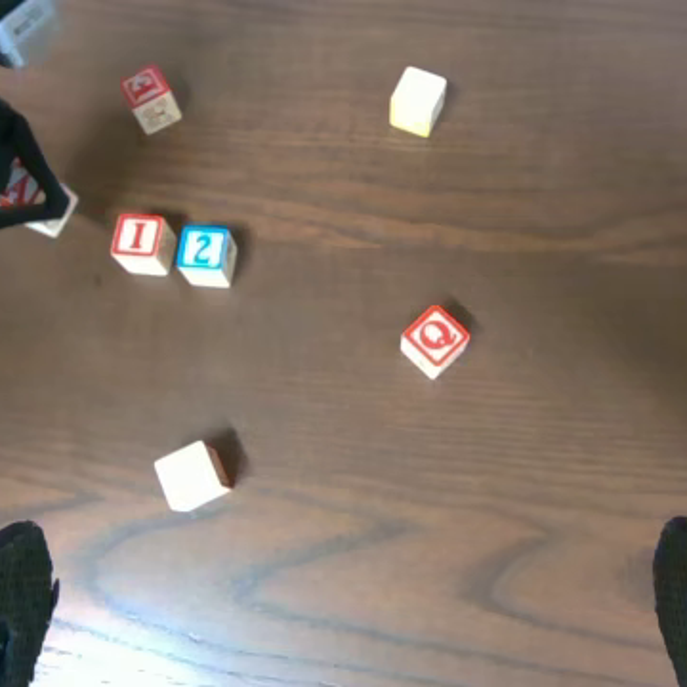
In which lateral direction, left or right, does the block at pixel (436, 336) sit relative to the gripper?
Right

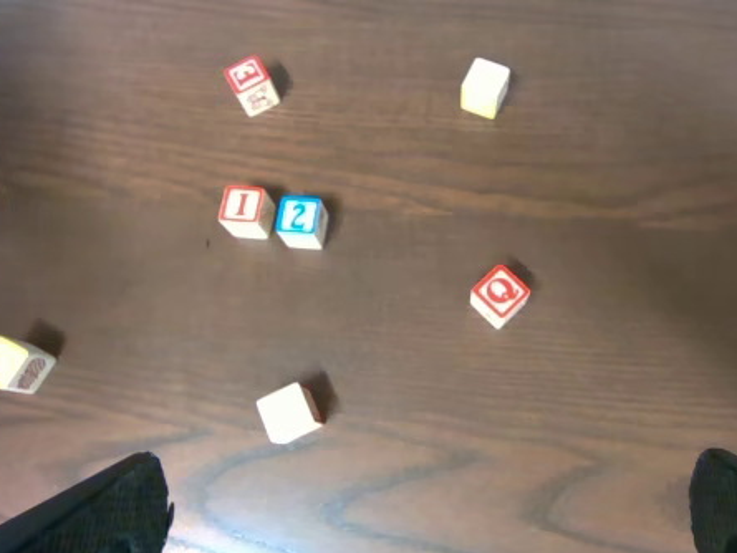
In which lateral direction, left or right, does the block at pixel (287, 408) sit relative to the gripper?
Left

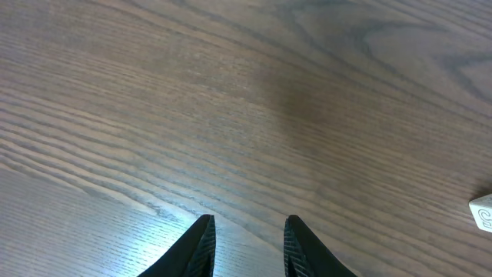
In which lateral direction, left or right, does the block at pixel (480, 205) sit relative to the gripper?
Right

